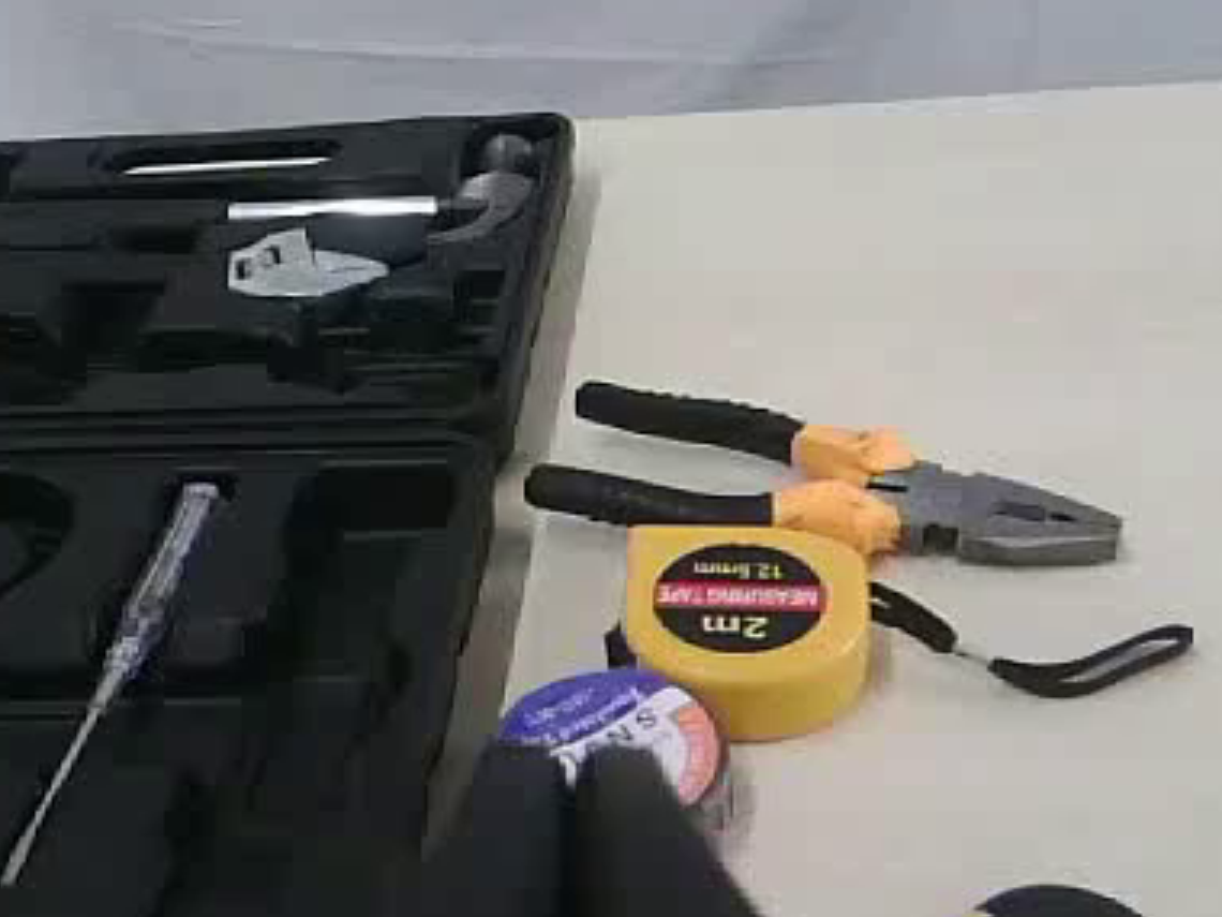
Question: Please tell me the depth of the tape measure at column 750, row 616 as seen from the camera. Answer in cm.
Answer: It's roughly 36.7 cm from the lens.

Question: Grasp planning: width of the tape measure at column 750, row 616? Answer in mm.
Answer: Somewhere near 55 mm.

